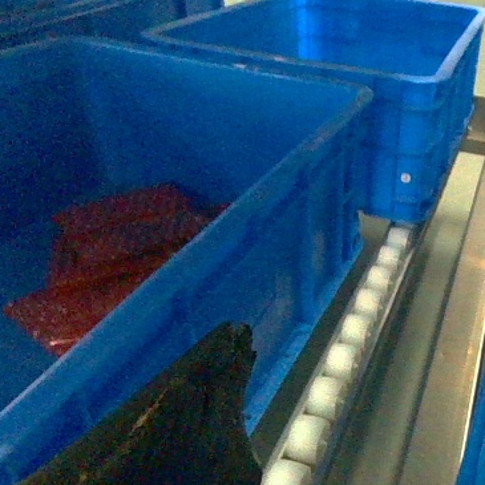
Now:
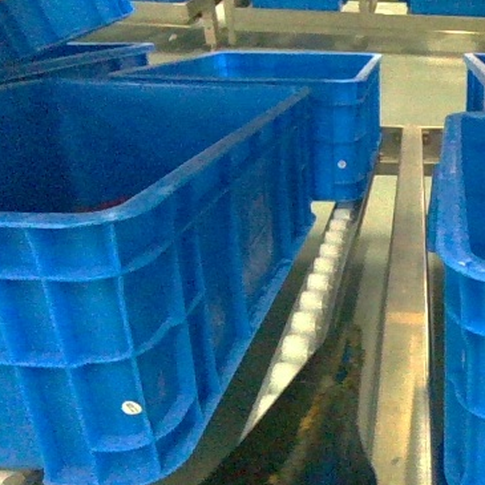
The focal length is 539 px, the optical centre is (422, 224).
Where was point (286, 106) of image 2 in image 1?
[317, 148]
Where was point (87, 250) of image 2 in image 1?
out of view
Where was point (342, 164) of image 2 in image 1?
[406, 177]
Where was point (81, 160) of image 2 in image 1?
[108, 134]
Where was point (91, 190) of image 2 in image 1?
[119, 168]
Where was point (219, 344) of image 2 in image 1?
out of view
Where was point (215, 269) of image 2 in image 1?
hidden
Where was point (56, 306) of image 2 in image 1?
out of view
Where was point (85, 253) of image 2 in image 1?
out of view
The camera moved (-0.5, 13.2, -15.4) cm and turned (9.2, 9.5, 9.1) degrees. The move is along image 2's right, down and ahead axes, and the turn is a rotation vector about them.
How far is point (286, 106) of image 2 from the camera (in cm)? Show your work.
In image 1: (317, 148)
Lens distortion: small
With the camera's turn undone = (317, 148) rotated by (-9.2, -9.5, -9.1) degrees = (217, 259)
Shift in y = 259 − 106 = 153 px
Pixels from centre = 259 − 224 = 35 px
Depth = (focal length × move down − pixels from centre × move ahead) ÷ shift = (539 × 13.2 − 35 × (-15.4)) ÷ 153 = (7114.8 − (-539)) ÷ 153 = 7653.8 ÷ 153 = 50.0 cm
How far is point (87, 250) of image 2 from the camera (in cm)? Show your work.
In image 1: out of view, so can't triangulate
Depth by eye ≈ 24.2 cm
